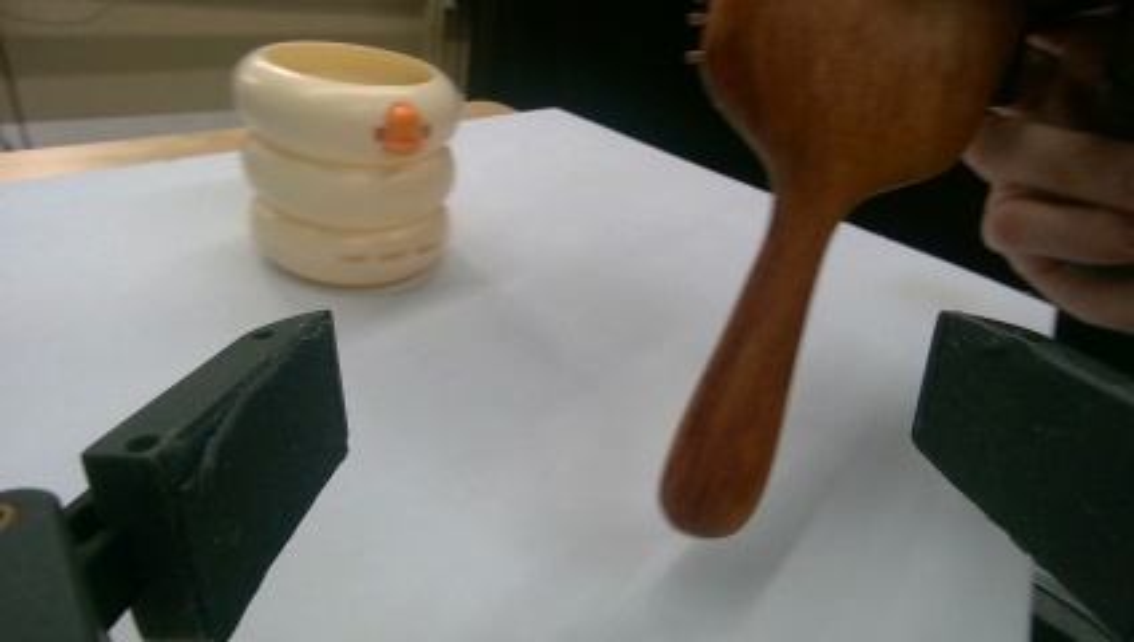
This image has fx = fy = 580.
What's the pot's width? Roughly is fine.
Just about 97mm.
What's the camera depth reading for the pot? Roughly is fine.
The pot sits about 258mm away.
